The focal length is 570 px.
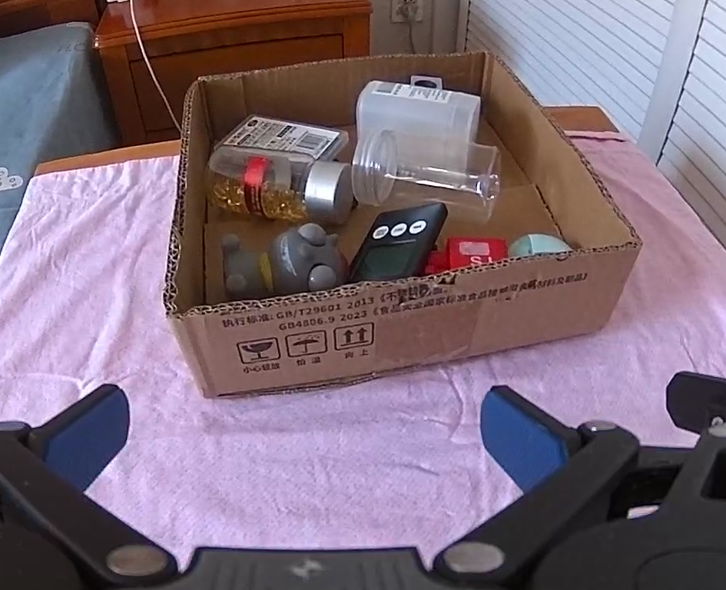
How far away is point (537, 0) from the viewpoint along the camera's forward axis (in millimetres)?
961

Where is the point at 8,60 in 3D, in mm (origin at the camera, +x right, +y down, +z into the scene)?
(-613, -407, 799)

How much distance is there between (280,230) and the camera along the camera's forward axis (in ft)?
1.235

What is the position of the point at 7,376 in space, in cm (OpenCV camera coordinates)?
(-22.3, 5.5, 31.0)

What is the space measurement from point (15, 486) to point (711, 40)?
733 millimetres

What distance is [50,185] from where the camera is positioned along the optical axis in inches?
17.25

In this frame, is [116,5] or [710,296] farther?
[116,5]

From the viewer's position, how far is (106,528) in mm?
65

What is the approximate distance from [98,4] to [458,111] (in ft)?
2.985

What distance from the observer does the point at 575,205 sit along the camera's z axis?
14.00 inches

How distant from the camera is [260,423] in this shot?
0.992ft

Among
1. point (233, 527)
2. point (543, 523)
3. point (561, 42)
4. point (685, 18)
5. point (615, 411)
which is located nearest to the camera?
point (543, 523)

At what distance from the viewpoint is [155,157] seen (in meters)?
0.460

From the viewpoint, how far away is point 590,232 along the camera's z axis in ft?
1.115

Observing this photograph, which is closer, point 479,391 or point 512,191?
point 479,391

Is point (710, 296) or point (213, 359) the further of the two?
point (710, 296)

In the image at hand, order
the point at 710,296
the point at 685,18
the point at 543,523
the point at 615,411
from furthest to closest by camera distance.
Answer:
the point at 685,18 > the point at 710,296 > the point at 615,411 > the point at 543,523

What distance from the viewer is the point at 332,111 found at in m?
0.461

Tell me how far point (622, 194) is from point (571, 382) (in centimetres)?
19.9

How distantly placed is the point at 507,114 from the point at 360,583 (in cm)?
43.5

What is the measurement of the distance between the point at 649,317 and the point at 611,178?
147 mm

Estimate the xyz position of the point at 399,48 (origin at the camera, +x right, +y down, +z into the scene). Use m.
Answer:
(0.103, -0.633, 1.382)

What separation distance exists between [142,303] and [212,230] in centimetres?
6.8
